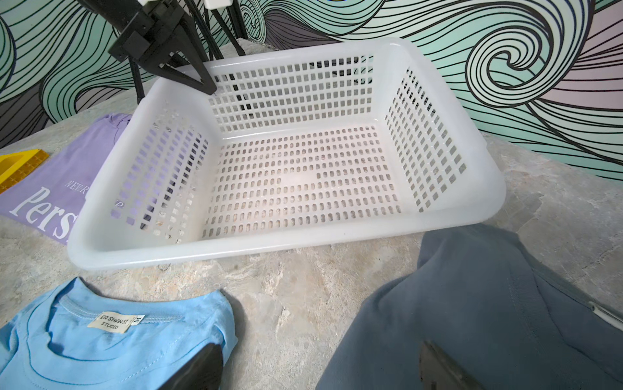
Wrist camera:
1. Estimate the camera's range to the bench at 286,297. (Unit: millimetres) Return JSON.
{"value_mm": 225}
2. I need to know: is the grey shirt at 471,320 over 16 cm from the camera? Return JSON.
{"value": true}
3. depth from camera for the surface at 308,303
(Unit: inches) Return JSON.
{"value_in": 8.7}
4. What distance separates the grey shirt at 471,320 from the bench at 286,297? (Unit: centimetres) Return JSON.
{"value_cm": 17.6}
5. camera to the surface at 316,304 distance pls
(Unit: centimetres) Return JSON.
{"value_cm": 21.9}
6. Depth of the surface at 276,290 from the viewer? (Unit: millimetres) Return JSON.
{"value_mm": 229}
